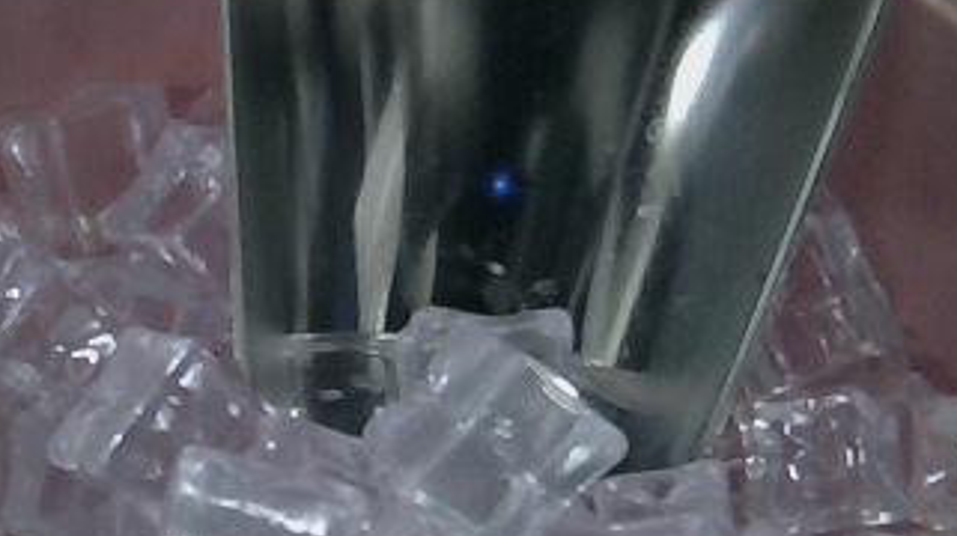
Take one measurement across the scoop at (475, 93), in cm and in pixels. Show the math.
Physical span ≈ 8.6 cm
Edge pixels: (231, 93), (848, 93)
Span in the image = 848 - 231 = 617 px
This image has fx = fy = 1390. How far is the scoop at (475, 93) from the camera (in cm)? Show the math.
Depth = focal length × physical span / span in the image = 1390 × 8.6 / 617 = 19.4 cm
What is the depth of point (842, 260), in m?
0.22
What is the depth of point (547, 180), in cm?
20.0
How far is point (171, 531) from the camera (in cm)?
18.6
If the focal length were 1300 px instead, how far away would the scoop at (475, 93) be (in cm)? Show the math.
Depth = focal length × physical span / span in the image = 1300 × 8.6 / 617 = 18.1 cm
